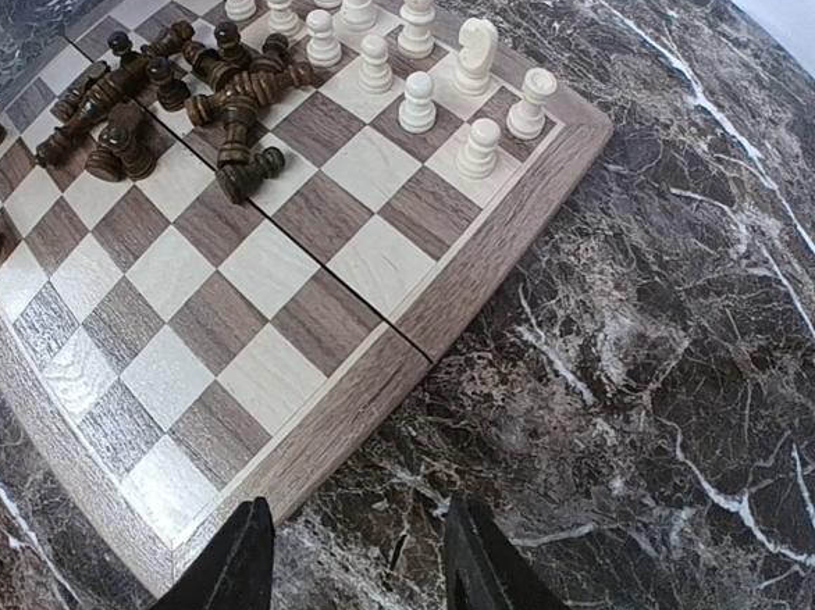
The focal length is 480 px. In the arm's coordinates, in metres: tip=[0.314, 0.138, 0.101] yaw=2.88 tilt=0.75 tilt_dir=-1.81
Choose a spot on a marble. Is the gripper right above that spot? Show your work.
Marble: pixel (622, 402)
Where the gripper would land: (366, 478)
Offset right in the image ≈ 0.113 m
Offset up in the image ≈ 0.025 m
Image right, in the arm's axes = (cos(yaw), sin(yaw)) = (cos(2.88), sin(2.88)) = (-0.966, 0.259)
Image up, in the arm's axes = (-sin(yaw), cos(yaw)) = (-0.259, -0.966)
Move = offset right × image right + offset up × image up = 0.113 × (-0.966, 0.259) + 0.025 × (-0.259, -0.966) = (-0.116, 0.005) m
Goal = tip + move = (0.314, 0.138) + (-0.116, 0.005) = (0.198, 0.143) m
Distance to move = √((-0.116)² + 0.005²) = 0.116 m
Lined up (within 0.02 m)? 0.116 ≥ 0.02, so no
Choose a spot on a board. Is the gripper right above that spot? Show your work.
Board: pixel (195, 350)
Where the gripper would land: (366, 478)
Offset right in the image ≈ -0.064 m
Offset up in the image ≈ 0.049 m
Image right, in the arm's axes = (cos(yaw), sin(yaw)) = (cos(2.88), sin(2.88)) = (-0.966, 0.259)
Image up, in the arm's axes = (-sin(yaw), cos(yaw)) = (-0.259, -0.966)
Move = offset right × image right + offset up × image up = -0.064 × (-0.966, 0.259) + 0.049 × (-0.259, -0.966) = (0.049, -0.064) m
Goal = tip + move = (0.314, 0.138) + (0.049, -0.064) = (0.363, 0.074) m
Distance to move = √(0.049² + (-0.064)²) = 0.081 m
Lined up (within 0.02 m)? 0.081 ≥ 0.02, so no
